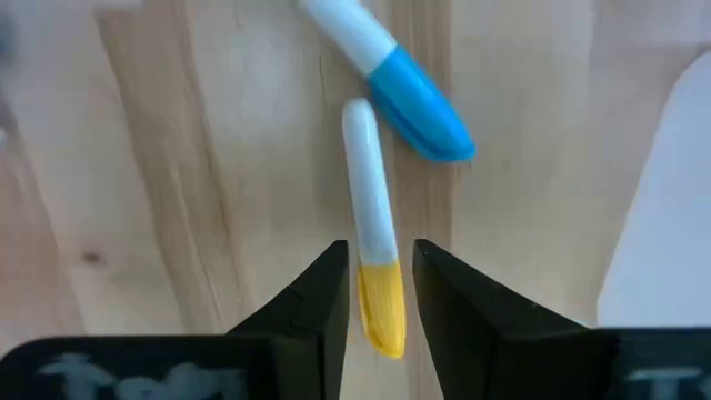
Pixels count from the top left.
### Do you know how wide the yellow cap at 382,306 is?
1.4 centimeters.

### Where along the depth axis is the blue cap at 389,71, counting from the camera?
10.1 centimeters.

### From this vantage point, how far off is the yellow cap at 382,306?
11.6 centimeters.

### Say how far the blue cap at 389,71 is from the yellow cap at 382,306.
7.1 centimeters.

